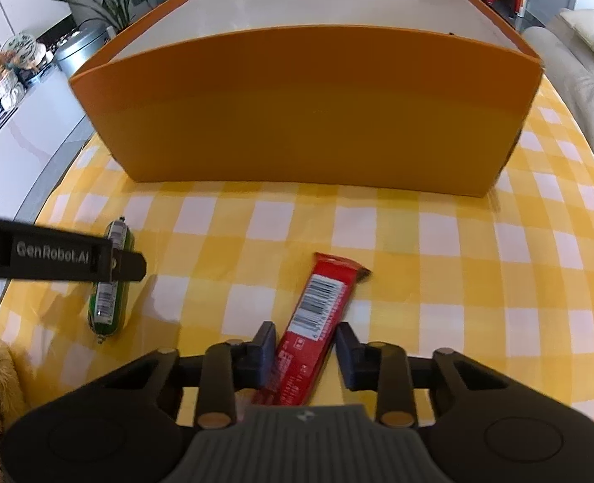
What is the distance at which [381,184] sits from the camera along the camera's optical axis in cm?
20.7

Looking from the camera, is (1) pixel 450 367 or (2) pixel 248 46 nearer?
(1) pixel 450 367

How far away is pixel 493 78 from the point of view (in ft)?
0.393

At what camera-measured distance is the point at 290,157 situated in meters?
0.199

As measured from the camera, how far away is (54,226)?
0.235m

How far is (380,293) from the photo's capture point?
17.1cm

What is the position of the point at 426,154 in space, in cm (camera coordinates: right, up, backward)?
(7.9, 5.4, -17.5)

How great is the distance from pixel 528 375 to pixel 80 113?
167.1 centimetres

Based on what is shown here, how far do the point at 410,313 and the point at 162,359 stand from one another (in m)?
0.131

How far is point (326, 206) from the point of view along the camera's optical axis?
20.6cm

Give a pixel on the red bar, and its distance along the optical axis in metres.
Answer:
(311, 321), 0.138 metres

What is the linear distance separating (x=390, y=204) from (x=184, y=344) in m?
0.157

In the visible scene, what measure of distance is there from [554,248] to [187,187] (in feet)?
0.919

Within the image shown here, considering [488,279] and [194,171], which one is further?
[194,171]

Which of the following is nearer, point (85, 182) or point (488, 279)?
point (488, 279)

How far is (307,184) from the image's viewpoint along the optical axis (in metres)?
0.218

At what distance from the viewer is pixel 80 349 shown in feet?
0.560

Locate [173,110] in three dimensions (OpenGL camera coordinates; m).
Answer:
(-0.077, 0.082, -0.173)
